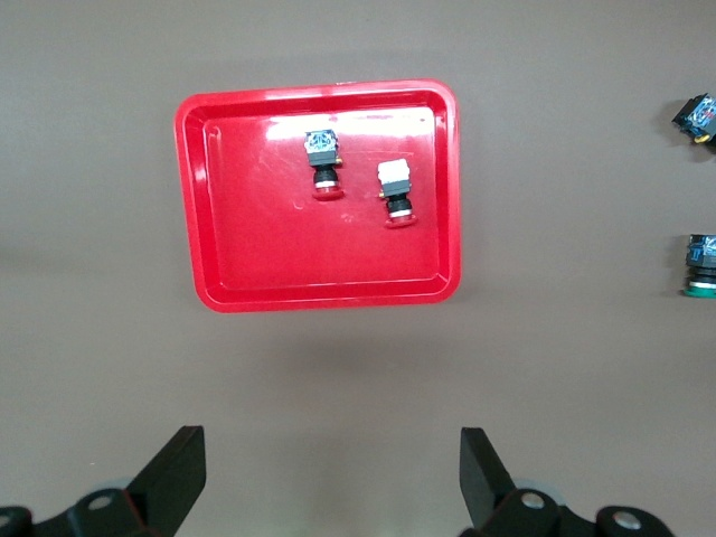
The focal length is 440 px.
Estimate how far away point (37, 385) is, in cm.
60.6
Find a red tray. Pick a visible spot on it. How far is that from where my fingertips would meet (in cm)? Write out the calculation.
Where the fingertips would meet: at (334, 437), depth: about 16.4 cm
Red tray: at (257, 257), depth: about 56.3 cm
Ahead = object depth - fingertip depth = 56.3 - 16.4 = 39.9 cm
Right of the fingertips: about -12.4 cm
Down from the fingertips: about -8.2 cm
Total distance = sqrt(ahead^2 + right^2 + down^2) = sqrt(39.9^2 + (-12.4)^2 + (-8.2)^2) = 42.6 cm
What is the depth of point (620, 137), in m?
0.523
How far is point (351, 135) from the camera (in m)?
0.531
